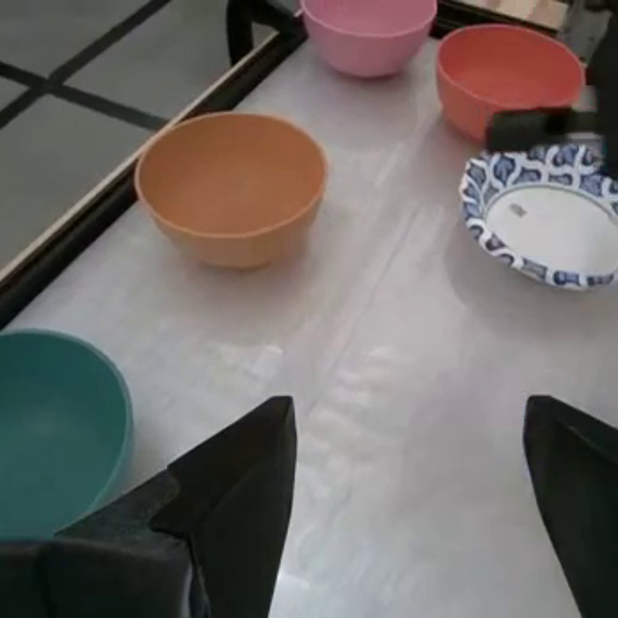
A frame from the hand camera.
Suppose the image is mirrored across its vertical midline. Is the blue-patterned bowl at (547, 210) then right or left of centre? left
Which side should I shove the blue-patterned bowl at (547, 210) from, left or right, so it slides out of the frame across the more distant side edge? right
